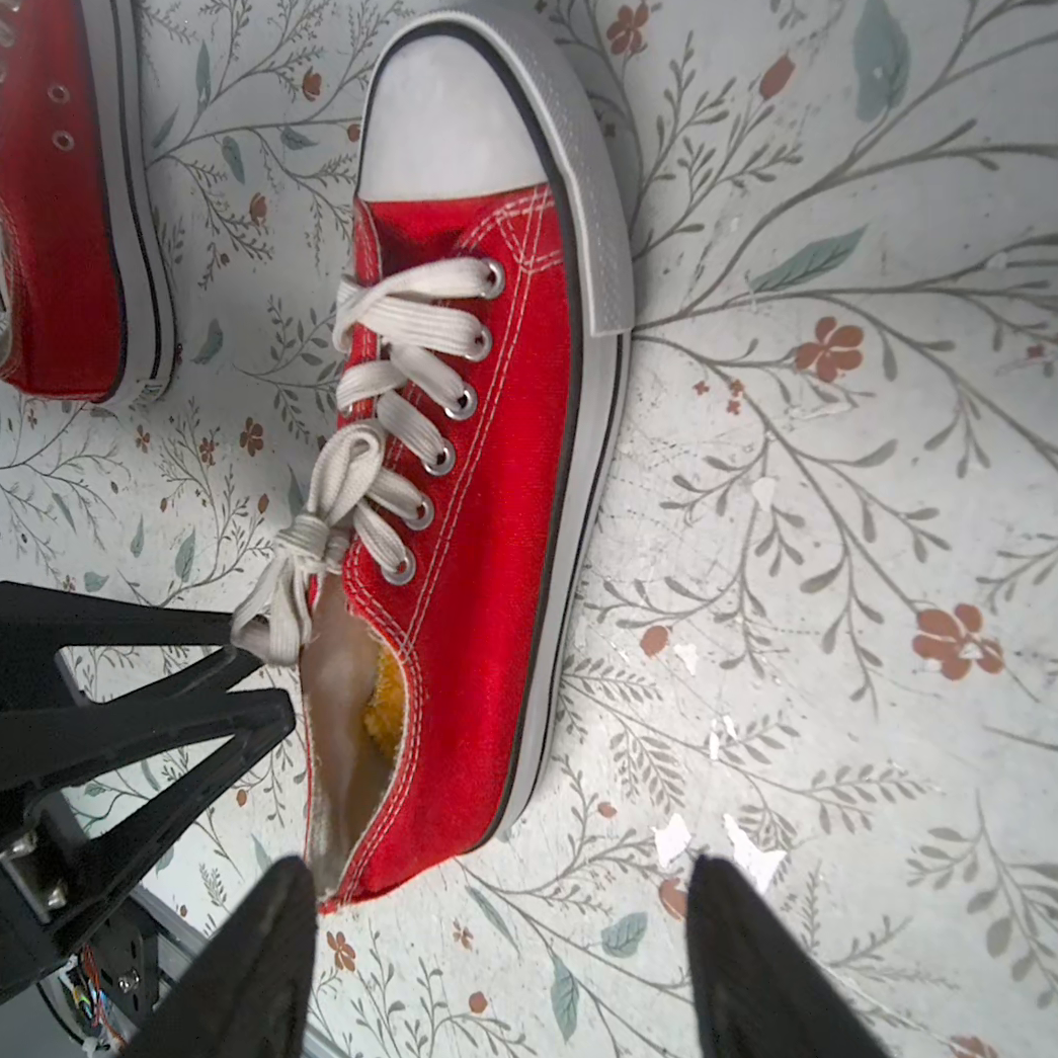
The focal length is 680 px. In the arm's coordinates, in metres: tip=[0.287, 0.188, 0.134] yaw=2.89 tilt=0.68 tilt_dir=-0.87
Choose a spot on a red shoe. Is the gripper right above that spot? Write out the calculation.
Red shoe: at (22, 68)
Spot straight below the gripper: (748, 660)
Error right in the image ≈ -0.299 m
Error up in the image ≈ 0.209 m
Image right, in the arm's axes = (cos(yaw), sin(yaw)) = (cos(2.89), sin(2.89)) = (-0.969, 0.249)
Image up, in the arm's axes = (-sin(yaw), cos(yaw)) = (-0.249, -0.969)
Move = error right · image right + error up · image up = -0.299 · (-0.969, 0.249) + 0.209 · (-0.249, -0.969) = (0.238, -0.277) m
Target = tip + move = (0.287, 0.188) + (0.238, -0.277) = (0.525, -0.089) m
Length of the move = √(0.238² + (-0.277)²) = 0.365 m
Lined up (within 0.02 m)? 0.365 ≥ 0.02, so no
